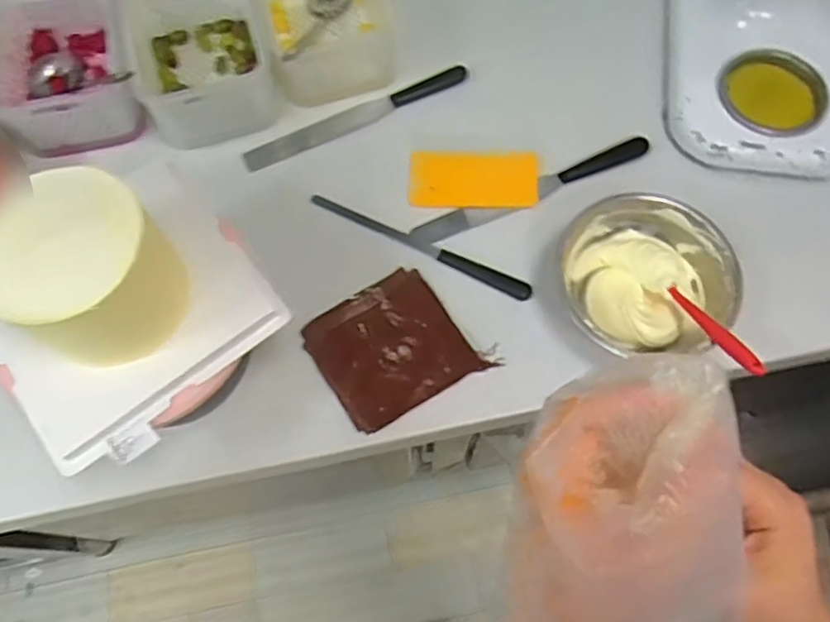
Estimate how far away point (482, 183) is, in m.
0.793
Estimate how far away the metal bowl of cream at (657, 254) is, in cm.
72.1
